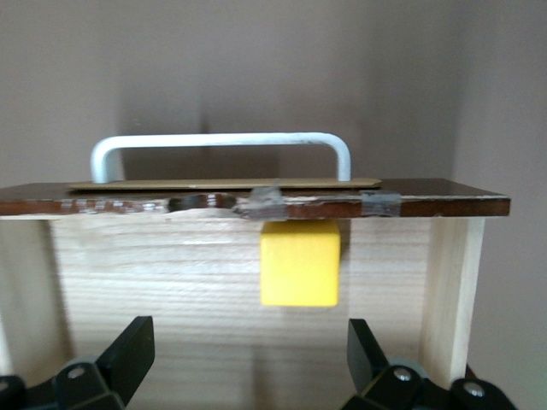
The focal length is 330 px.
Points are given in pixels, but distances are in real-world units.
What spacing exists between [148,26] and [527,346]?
1.876 feet

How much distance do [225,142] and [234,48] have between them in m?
0.170

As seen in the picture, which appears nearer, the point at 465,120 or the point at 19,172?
the point at 465,120

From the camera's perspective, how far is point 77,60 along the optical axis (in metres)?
0.345

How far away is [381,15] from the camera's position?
0.316 meters

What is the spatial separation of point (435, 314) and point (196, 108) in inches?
11.62

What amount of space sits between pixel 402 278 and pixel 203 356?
7.25 inches

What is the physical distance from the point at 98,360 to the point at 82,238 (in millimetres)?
183

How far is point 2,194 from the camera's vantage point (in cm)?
20.4

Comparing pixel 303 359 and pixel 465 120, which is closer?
pixel 303 359

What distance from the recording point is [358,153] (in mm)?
354

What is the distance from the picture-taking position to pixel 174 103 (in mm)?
351

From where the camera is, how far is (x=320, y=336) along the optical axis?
28.1 cm

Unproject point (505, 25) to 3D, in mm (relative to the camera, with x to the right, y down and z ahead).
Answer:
(219, -172, 312)

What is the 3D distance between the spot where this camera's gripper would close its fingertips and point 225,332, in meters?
0.134

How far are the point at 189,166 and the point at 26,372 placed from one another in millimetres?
230

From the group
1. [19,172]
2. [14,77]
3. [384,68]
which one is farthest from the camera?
[19,172]

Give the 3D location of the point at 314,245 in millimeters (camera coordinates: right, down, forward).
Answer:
(24, 24, 207)

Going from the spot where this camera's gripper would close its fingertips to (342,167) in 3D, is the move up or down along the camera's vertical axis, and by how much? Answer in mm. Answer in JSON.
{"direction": "up", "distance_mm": 84}

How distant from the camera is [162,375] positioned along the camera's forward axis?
0.299m

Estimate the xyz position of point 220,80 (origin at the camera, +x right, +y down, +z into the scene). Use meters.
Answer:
(-0.057, -0.130, 0.342)

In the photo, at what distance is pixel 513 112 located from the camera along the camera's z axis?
0.333 meters

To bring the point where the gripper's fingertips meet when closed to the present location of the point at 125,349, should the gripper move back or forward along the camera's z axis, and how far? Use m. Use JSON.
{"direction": "back", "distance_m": 0.042}

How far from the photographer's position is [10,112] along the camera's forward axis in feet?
1.196

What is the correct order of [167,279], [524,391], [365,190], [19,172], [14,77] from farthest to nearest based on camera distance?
1. [524,391]
2. [19,172]
3. [14,77]
4. [167,279]
5. [365,190]

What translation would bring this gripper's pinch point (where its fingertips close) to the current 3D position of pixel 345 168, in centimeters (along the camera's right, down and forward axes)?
(5.6, -8.4, 4.8)

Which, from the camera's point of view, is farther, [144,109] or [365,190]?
[144,109]
